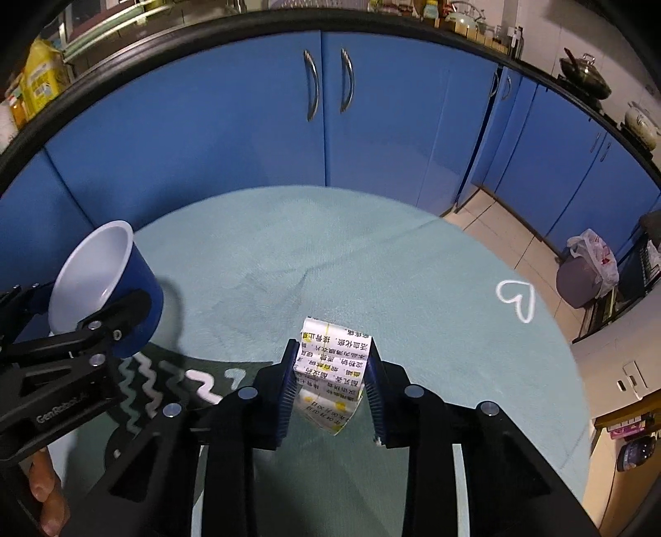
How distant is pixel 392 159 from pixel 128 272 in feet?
1.881

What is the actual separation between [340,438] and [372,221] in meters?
0.171

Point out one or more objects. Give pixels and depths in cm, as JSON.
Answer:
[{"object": "folded paper leaflet", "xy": [334, 364], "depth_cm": 10.6}, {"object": "teal tablecloth", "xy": [289, 248], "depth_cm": 19.9}, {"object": "round table", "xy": [412, 256], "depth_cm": 19.4}]

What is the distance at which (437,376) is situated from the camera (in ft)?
0.464

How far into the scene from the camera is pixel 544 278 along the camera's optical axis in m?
0.898

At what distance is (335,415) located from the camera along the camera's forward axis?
0.347ft

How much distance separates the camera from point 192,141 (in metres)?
0.249

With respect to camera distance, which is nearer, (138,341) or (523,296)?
(138,341)

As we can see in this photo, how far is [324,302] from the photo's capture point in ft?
0.565

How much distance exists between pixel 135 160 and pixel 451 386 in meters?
0.379

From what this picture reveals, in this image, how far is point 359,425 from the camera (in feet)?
0.418

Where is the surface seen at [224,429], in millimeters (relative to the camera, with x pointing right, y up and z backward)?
(-29, -41, -57)

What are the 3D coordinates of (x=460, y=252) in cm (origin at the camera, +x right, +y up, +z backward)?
(11.2, 2.4, -19.7)

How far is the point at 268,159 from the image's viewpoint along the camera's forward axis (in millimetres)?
346

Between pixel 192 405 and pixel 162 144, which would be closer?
pixel 192 405

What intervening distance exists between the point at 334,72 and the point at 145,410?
0.454m

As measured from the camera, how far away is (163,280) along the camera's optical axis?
18.3 centimetres
